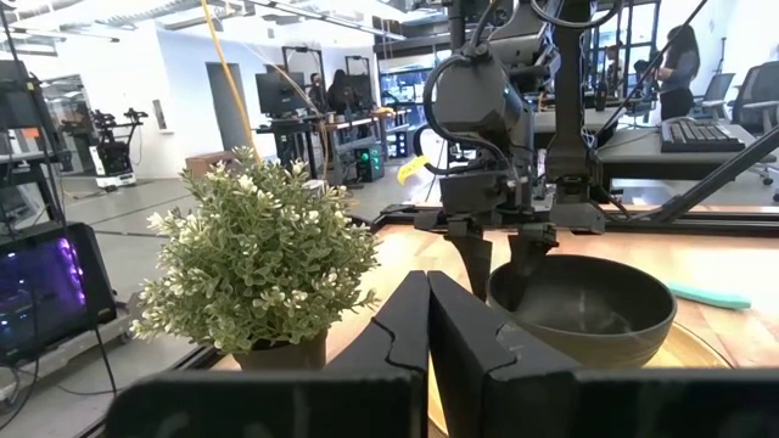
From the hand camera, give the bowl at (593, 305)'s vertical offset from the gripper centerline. Down: 0.141 m
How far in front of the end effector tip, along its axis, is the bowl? 0.220 m
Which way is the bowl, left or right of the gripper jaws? Right
